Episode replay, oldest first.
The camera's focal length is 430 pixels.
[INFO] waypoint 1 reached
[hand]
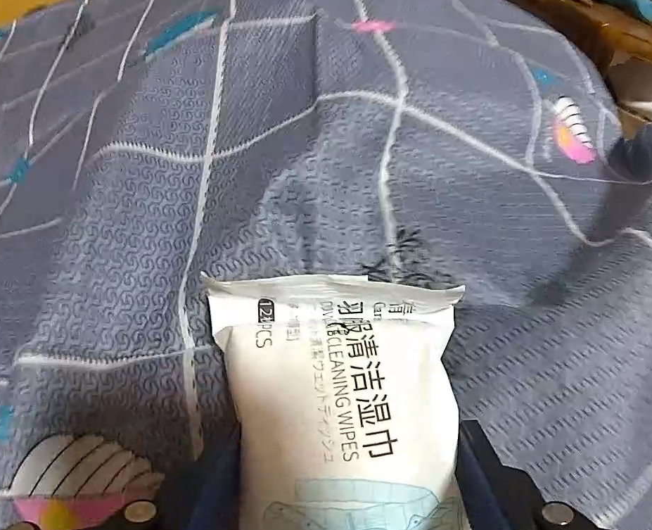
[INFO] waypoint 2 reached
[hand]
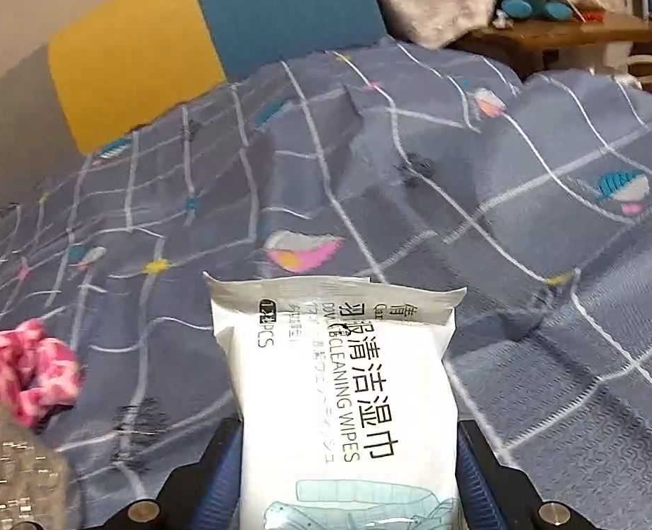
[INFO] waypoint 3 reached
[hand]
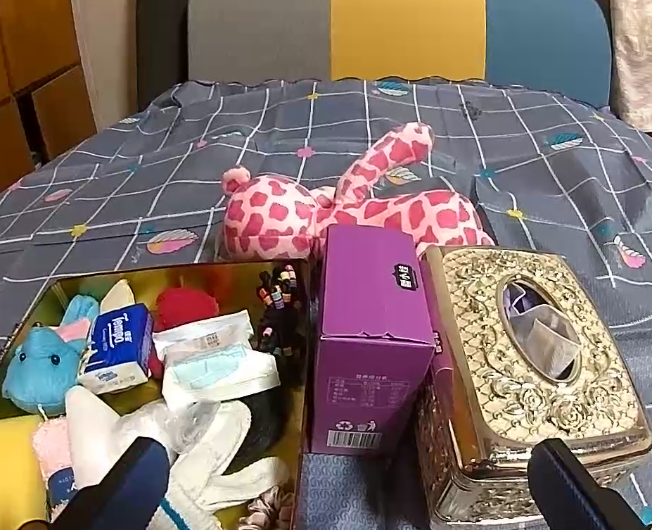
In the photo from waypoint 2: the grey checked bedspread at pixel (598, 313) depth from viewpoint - 236 mm
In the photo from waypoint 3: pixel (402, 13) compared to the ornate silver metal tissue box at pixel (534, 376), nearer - The ornate silver metal tissue box at pixel (534, 376)
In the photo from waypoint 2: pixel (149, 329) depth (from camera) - 339 mm
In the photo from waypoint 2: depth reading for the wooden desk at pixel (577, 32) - 723 mm
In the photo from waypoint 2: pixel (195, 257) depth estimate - 413 mm
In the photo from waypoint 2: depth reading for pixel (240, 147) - 597 mm
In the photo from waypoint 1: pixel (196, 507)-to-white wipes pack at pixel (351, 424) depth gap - 31 mm
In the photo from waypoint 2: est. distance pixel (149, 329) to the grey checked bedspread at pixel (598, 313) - 338 mm
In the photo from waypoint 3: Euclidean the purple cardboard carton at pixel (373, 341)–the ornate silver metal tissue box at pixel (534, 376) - 85 mm
